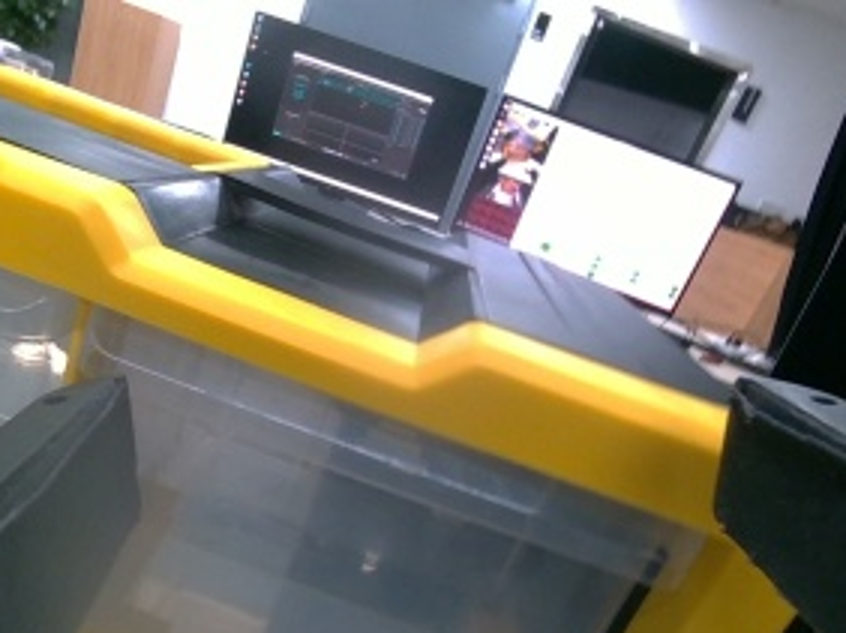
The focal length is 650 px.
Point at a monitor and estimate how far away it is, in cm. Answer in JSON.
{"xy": [349, 112], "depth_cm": 154.9}
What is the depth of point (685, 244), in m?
1.600
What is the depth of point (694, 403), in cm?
11.0
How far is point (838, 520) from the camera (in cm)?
6.7
